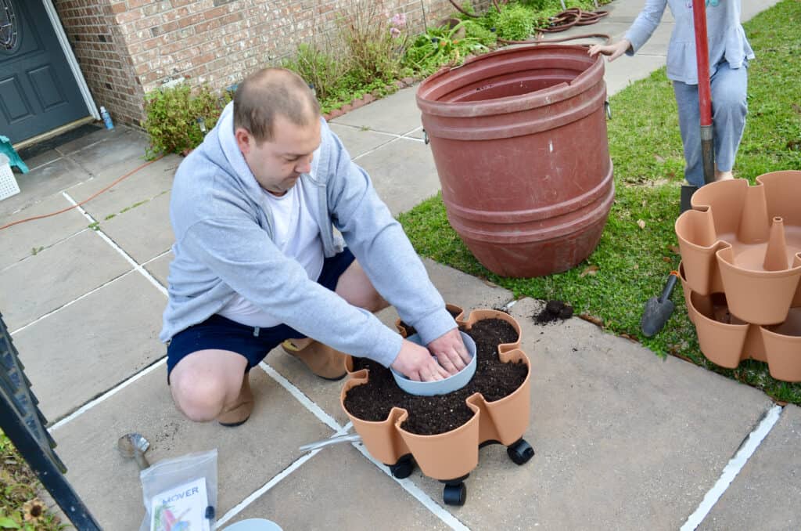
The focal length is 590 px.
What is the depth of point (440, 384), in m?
1.732
